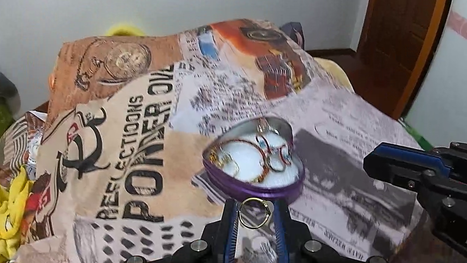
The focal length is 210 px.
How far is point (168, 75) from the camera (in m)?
0.32
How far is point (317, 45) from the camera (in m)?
1.74
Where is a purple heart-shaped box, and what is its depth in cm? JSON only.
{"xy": [240, 190], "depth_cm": 19.0}
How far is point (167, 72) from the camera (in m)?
0.33
